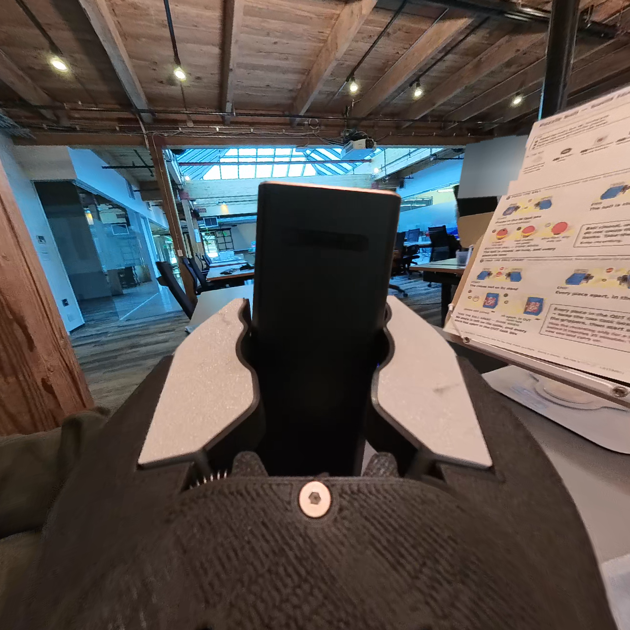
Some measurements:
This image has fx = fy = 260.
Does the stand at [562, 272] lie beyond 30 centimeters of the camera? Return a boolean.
true
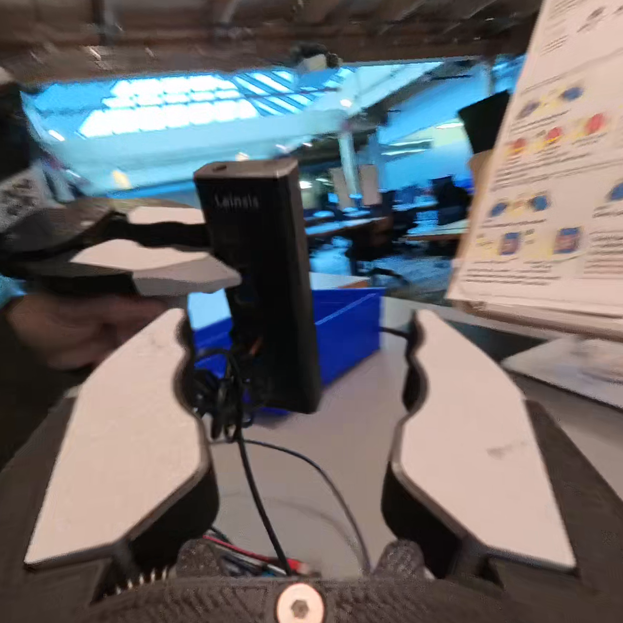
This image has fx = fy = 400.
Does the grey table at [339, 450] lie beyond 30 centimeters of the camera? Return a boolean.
true
